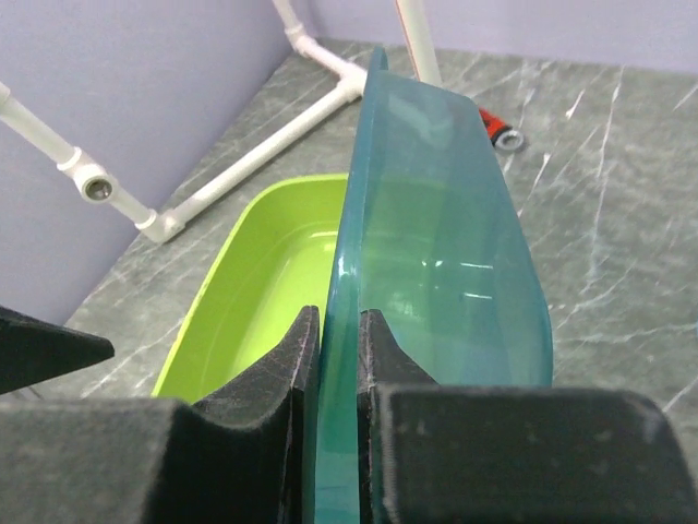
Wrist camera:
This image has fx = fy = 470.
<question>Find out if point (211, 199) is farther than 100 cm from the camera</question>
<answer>No</answer>
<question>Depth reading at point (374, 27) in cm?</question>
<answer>76.0</answer>
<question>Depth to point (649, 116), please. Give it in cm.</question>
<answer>52.3</answer>
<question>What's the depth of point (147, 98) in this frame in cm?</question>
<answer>68.7</answer>
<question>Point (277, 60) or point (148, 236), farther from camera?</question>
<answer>point (277, 60)</answer>
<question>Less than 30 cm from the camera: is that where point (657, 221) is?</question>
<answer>No</answer>
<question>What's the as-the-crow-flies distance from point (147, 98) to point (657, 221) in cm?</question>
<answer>66.8</answer>
